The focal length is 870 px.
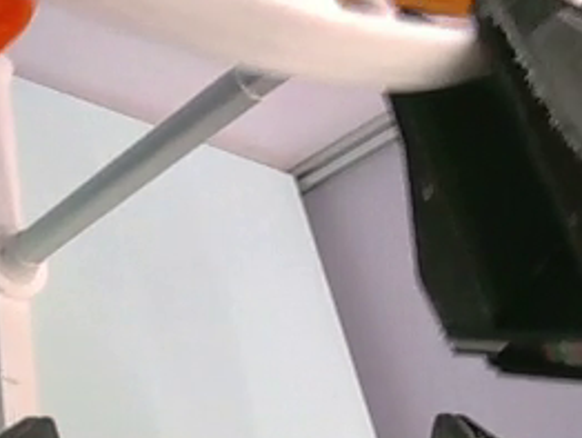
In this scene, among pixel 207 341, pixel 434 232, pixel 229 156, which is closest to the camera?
pixel 434 232

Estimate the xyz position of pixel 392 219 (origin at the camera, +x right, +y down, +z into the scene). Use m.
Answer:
(0.117, 0.000, 1.046)

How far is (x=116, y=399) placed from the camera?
2.147 ft

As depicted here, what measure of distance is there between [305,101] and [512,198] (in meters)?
0.762

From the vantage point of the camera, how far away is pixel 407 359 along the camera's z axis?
100.1cm

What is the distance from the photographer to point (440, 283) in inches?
8.89

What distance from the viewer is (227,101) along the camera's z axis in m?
0.513

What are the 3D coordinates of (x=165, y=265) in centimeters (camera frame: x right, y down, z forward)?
(-11.6, 4.1, 78.6)

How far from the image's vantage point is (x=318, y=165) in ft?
3.568

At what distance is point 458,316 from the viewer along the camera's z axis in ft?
0.742

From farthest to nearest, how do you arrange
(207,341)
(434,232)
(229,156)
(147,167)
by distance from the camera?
1. (229,156)
2. (207,341)
3. (147,167)
4. (434,232)

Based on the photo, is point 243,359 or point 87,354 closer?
point 87,354

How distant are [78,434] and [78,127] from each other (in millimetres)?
291

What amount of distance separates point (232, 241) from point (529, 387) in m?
0.352

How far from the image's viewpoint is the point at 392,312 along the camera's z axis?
1.024 meters

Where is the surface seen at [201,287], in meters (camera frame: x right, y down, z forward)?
(-0.087, 0.064, 0.817)

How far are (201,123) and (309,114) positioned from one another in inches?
18.72

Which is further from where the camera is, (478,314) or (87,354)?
(87,354)

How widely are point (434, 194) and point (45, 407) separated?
45.7cm

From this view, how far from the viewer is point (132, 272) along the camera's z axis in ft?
2.438

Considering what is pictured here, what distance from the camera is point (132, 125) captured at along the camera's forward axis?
0.844 m

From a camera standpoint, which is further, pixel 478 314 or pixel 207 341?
pixel 207 341

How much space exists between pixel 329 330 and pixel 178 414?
0.312 m
